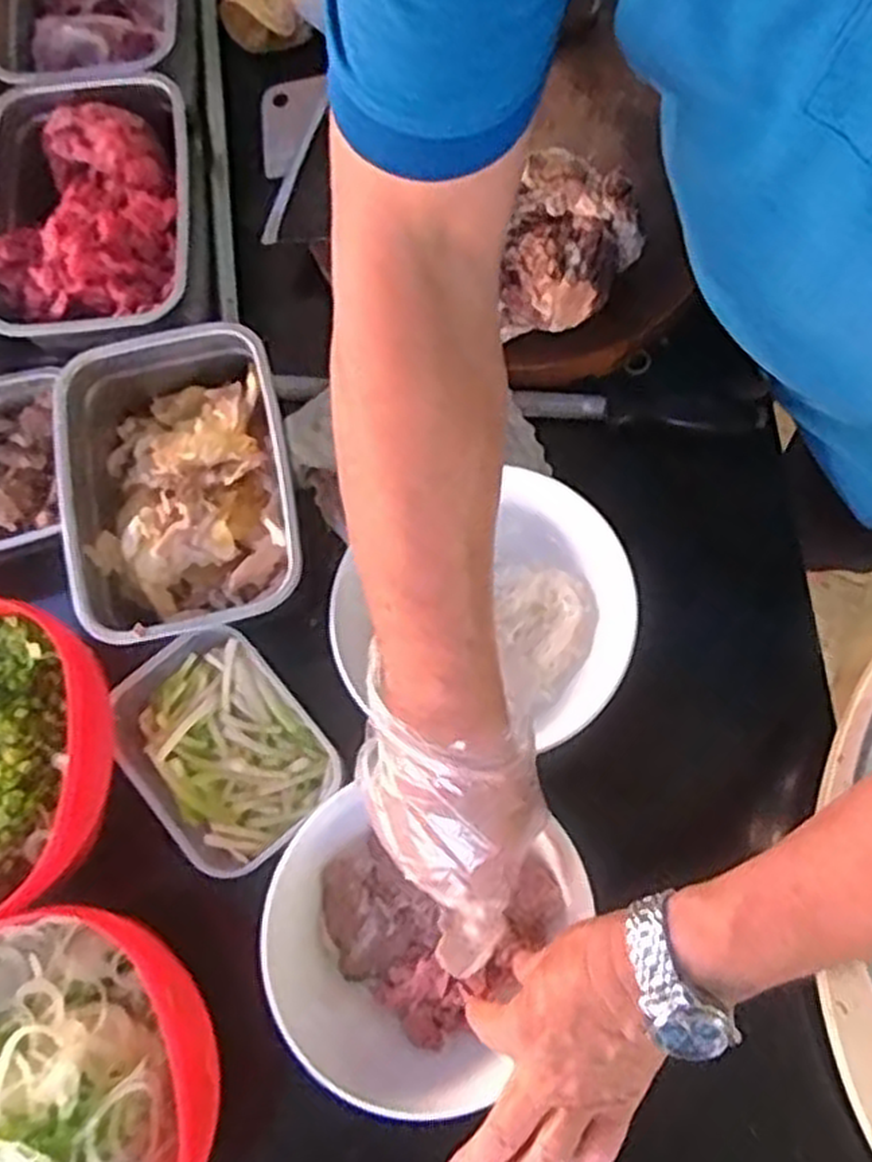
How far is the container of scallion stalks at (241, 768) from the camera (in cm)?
57.1
